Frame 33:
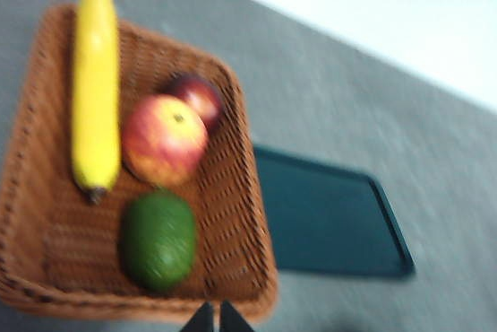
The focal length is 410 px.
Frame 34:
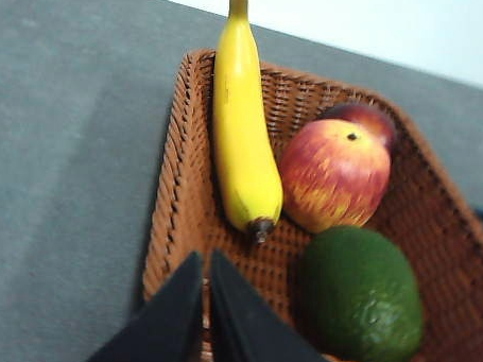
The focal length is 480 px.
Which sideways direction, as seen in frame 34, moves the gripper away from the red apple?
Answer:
left
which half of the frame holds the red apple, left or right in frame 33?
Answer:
left
